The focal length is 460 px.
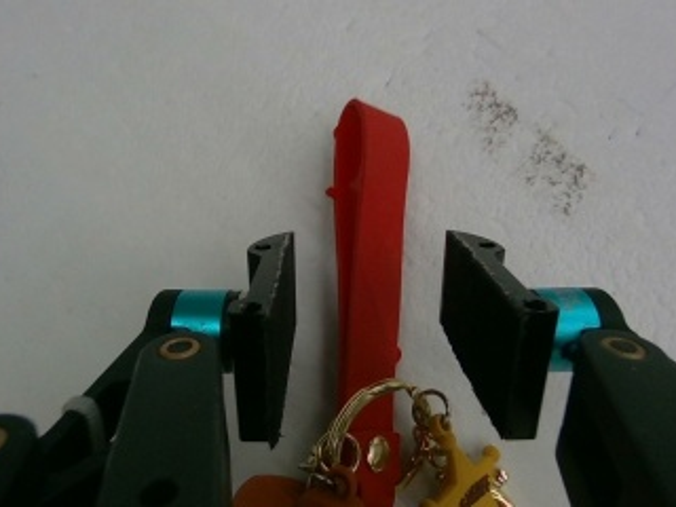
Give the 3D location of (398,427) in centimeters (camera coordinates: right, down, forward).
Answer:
(1.5, 4.4, 11.7)

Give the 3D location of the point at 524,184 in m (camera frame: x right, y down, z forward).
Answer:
(0.060, -0.022, 0.149)

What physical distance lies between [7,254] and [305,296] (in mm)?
85

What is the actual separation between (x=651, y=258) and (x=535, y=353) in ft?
0.32

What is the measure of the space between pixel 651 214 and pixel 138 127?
0.545ft

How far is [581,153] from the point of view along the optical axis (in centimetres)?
15.5

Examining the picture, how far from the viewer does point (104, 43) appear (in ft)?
0.50

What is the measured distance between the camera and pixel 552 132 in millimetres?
157

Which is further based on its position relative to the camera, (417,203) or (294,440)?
(417,203)

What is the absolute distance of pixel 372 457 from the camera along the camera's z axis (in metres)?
0.10

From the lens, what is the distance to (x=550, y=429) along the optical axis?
0.404 feet

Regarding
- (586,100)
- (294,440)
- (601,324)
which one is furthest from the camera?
(586,100)

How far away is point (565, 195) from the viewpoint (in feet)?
0.49

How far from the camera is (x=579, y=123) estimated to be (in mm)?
159

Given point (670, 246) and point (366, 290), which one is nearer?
point (366, 290)

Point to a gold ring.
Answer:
(372,406)

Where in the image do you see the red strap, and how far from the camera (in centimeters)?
(368,243), 12.2 centimeters

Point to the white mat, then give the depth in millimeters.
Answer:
[87, 127], 141 millimeters

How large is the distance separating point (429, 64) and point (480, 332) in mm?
112

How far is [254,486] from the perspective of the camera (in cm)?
9.7

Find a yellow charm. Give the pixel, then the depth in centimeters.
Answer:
(461,470), 10.5 centimeters
